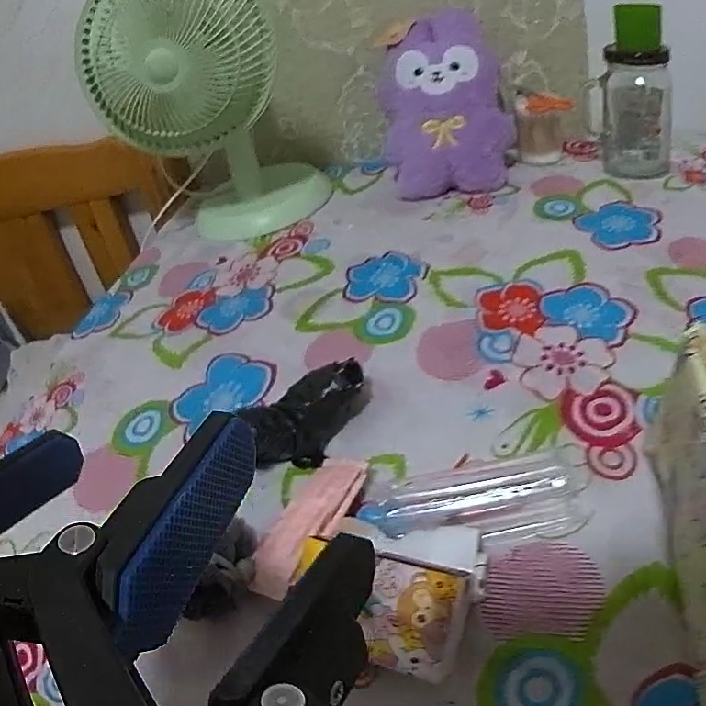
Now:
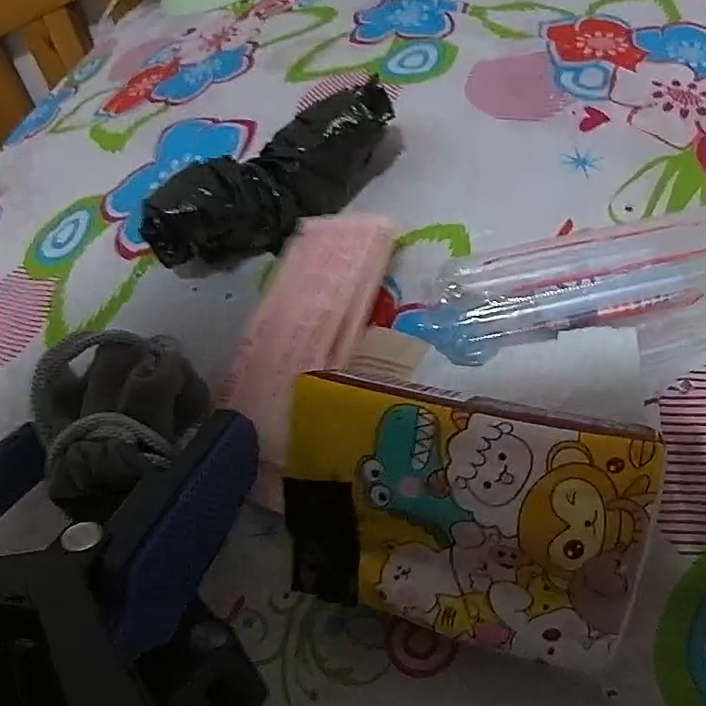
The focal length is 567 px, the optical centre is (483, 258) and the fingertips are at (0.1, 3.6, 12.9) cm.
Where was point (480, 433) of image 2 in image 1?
[384, 566]
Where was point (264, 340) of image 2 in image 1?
[288, 517]
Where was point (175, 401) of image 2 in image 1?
[234, 544]
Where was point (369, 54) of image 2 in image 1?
[355, 312]
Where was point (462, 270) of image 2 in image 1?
[397, 486]
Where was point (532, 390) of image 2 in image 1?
[417, 552]
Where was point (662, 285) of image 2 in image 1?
[505, 499]
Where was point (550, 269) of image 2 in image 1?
[444, 489]
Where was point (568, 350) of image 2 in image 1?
[441, 536]
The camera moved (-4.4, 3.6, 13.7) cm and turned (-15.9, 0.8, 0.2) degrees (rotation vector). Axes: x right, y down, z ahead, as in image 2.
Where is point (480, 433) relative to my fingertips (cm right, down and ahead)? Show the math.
In image 1: (384, 566)
Lens distortion: too large to triangulate
Estimated depth: about 10.0 cm
Right of the camera = (x - centre x) * depth / focal length = (480 - 483) * 10.0 / 567 = -0.1 cm
Down from the camera = (y - centre y) * depth / focal length = (433 - 258) * 10.0 / 567 = 3.1 cm
Offset = (right, down, depth) - fingertips = (-0.1, 3.1, 10.0) - (0.1, 3.6, 12.9) = (-0.2, -0.5, -2.9) cm
Would closing now pinch that exact spot? maybe
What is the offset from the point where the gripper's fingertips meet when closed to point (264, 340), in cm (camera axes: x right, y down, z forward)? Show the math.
In image 1: (288, 517)
Lens distortion: too large to triangulate
Estimated depth: about 15.5 cm
Right of the camera: about -6.4 cm
Down from the camera: about 2.4 cm
Offset = (right, down, depth) - fingertips = (-6.4, 2.4, 15.5) - (0.1, 3.6, 12.9) = (-6.5, -1.2, 2.6) cm
Would closing now pinch that exact spot? no
